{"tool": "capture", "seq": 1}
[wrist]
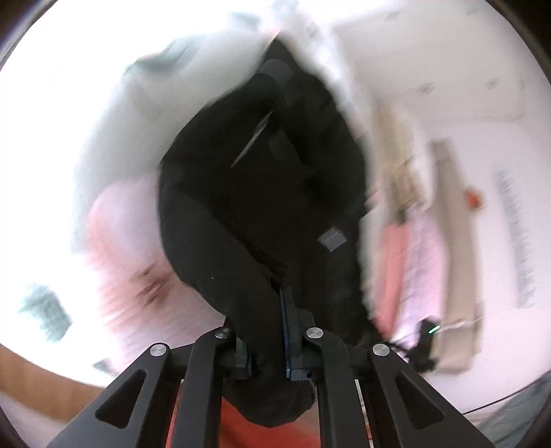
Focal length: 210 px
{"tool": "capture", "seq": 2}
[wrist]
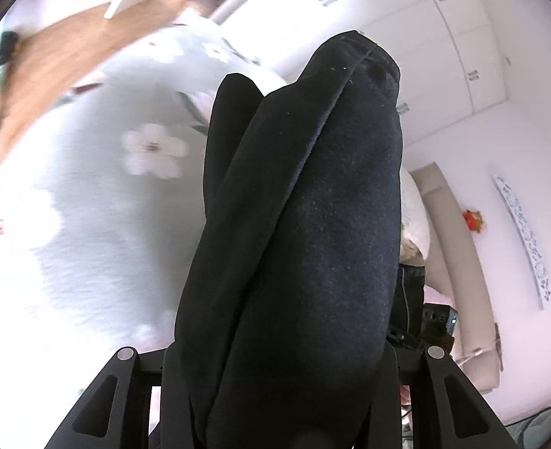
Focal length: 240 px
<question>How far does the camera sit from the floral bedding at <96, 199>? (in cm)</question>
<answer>30.2 centimetres</answer>
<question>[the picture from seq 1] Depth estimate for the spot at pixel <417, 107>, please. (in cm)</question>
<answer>152.8 centimetres</answer>
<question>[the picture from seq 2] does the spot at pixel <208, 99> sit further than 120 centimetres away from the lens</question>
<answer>no</answer>
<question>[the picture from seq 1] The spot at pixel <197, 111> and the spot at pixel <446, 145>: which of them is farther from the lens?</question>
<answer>the spot at pixel <446, 145></answer>
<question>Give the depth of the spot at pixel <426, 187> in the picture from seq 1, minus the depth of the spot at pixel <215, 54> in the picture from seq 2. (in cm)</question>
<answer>31.8 centimetres</answer>
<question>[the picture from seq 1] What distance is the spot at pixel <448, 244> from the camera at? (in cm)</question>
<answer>111.1 centimetres</answer>
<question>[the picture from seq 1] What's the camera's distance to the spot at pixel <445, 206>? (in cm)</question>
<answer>120.0 centimetres</answer>
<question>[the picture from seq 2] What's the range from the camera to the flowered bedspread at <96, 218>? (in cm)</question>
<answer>29.2 centimetres</answer>
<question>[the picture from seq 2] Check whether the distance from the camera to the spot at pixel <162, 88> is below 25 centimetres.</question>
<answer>no</answer>
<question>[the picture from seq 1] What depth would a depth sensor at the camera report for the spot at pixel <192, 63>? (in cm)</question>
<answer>21.5 centimetres</answer>
